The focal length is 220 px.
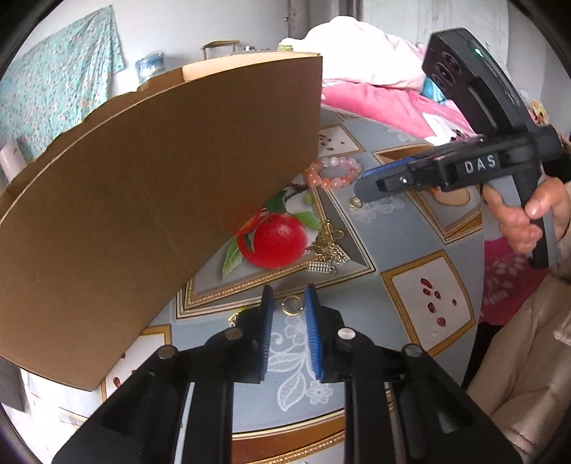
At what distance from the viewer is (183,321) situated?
0.383 ft

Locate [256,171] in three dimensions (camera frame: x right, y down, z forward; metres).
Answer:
(-0.019, -0.046, 0.142)

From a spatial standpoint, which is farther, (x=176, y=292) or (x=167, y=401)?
(x=176, y=292)

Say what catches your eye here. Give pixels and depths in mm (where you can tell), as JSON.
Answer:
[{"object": "gold ring", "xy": [292, 307]}, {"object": "cardboard box", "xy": [161, 200], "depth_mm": 88}, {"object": "fruit-patterned tablecloth", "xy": [410, 228], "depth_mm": 154}]

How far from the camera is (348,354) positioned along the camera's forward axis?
6.4 centimetres

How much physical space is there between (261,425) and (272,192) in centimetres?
16.1

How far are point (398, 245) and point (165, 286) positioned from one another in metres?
0.159

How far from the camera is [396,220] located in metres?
0.160

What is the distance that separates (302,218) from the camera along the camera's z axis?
6.49 inches

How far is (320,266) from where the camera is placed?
0.139 metres

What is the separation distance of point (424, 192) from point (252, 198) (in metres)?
0.160

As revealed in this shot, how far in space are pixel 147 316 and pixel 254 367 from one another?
88 millimetres

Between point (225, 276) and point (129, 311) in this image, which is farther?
point (225, 276)

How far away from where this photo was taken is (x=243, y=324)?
82 mm

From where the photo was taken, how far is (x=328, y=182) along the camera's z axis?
18.7cm

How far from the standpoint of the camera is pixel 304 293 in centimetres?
12.4

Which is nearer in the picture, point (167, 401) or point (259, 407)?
point (167, 401)

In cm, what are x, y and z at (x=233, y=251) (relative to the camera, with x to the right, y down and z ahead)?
(-3.6, 0.8, 14.8)
